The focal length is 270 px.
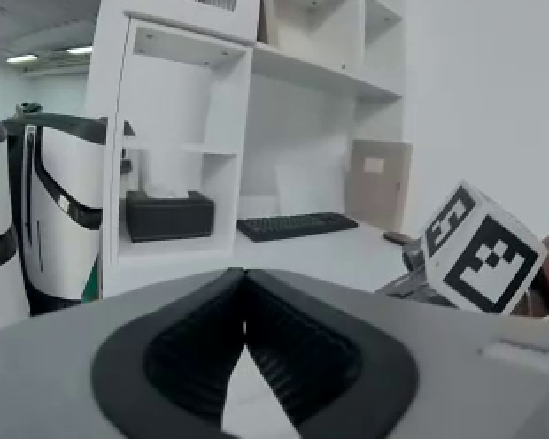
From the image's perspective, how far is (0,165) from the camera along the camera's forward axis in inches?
22.63

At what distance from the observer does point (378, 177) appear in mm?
990

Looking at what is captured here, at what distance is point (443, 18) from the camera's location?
30.14 inches

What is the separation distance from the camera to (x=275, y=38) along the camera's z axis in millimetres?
628

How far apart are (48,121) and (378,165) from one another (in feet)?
4.610

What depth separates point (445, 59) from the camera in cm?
80.3

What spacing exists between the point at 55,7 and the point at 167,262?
12.932 ft

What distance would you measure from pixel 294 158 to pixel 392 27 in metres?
0.690

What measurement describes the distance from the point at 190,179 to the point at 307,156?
1.965ft

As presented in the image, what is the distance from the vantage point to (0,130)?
55.8cm

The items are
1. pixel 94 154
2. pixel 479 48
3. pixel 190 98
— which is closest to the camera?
pixel 479 48

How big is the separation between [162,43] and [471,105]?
101.7cm

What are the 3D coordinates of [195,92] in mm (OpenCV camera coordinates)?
(-394, -628, 1195)

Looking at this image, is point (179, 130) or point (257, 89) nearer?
point (257, 89)

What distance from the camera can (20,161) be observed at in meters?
0.884

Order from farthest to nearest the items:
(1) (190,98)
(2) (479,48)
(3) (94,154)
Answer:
(1) (190,98) > (3) (94,154) > (2) (479,48)

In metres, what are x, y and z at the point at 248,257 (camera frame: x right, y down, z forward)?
(-0.062, 0.094, 0.671)

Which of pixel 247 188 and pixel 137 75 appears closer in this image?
pixel 247 188

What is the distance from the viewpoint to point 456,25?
0.747 meters

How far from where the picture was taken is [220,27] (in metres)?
0.458

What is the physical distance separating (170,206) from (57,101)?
5.780m

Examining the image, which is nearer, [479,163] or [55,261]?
[479,163]

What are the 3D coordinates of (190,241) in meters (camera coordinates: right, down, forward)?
(-0.211, 0.062, 0.672)
